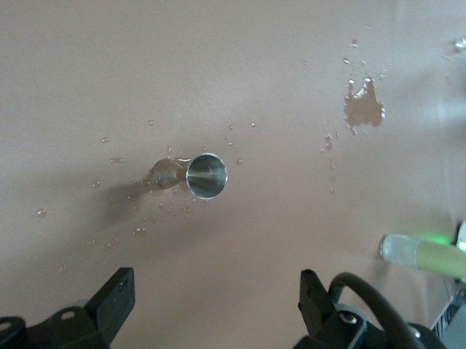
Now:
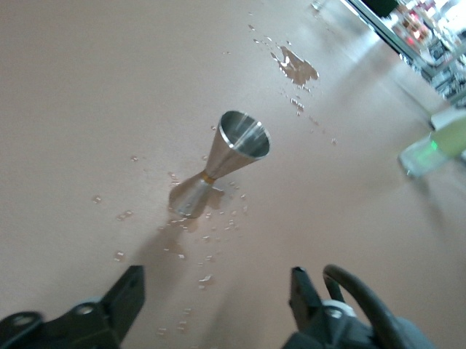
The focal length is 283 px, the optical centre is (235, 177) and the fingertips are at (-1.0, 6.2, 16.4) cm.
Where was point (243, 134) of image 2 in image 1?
[211, 173]
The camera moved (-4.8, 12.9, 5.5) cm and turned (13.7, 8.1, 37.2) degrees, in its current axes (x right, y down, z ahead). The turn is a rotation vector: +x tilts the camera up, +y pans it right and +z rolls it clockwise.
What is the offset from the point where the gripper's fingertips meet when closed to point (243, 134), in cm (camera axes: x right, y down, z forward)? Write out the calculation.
Same point in image 1: (211, 173)
Lens distortion: small
With the camera's turn undone = (211, 173) rotated by (-13.7, -8.1, -37.2) degrees = (196, 267)
Disparity in y = 267 - 134 = 133 px
Pixels from centre = 267 - 177 = 90 px
Depth = (focal length * move down - pixels from centre * move ahead) / disparity = (283 * 12.9 - 90 * 5.5) / 133 = (3650.7 - 495) / 133 = 3155.7 / 133 = 23.7 cm
Right of the camera = (x - centre x) * depth / focal length = (243 - 235) * 23.7 / 283 = 0.7 cm
Down from the camera = (y - centre y) * depth / focal length = (134 - 177) * 23.7 / 283 = -3.6 cm
From the fingertips = (right, down, depth) - fingertips = (0.7, -3.6, 23.7) - (-1.0, 6.2, 16.4) = (1.7, -9.8, 7.3) cm
Would the fingertips close on that exact spot? no
